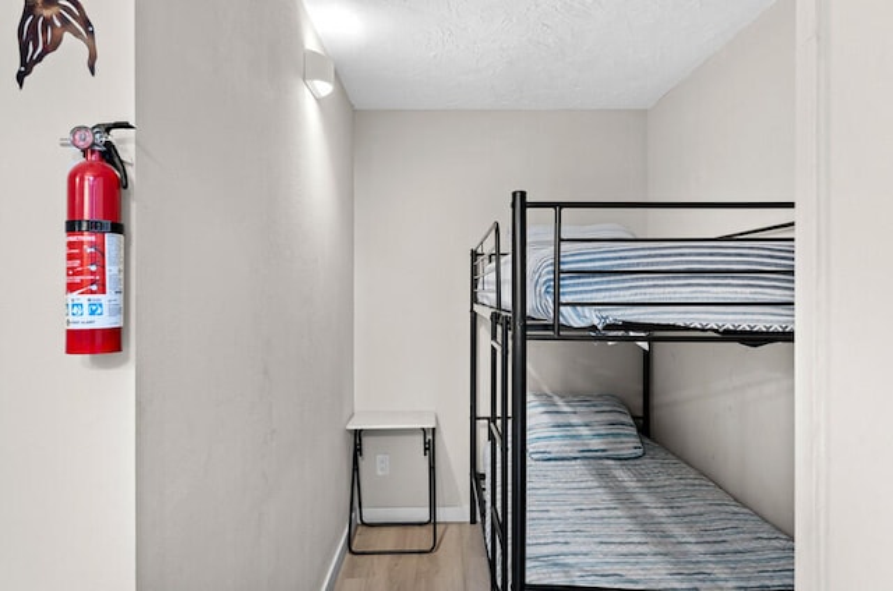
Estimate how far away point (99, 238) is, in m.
0.938
